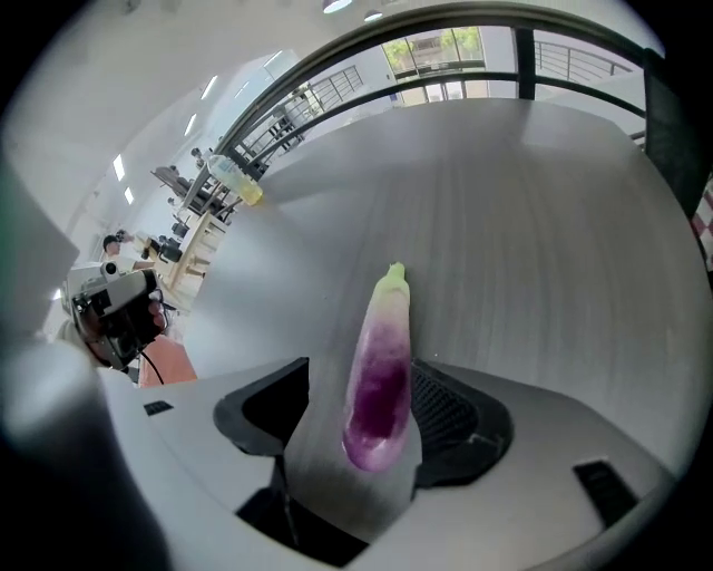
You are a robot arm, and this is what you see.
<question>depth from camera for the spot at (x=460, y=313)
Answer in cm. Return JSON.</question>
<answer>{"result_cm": 13.7}</answer>
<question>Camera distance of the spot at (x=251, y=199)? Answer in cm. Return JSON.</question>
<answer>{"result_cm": 44.8}</answer>
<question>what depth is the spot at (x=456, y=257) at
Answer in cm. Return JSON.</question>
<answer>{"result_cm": 15.7}</answer>
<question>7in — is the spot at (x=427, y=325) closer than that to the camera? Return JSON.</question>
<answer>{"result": true}</answer>
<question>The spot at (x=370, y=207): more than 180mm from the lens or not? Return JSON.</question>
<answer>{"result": true}</answer>
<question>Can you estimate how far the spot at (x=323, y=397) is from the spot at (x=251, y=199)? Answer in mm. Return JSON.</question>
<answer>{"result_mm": 563}</answer>
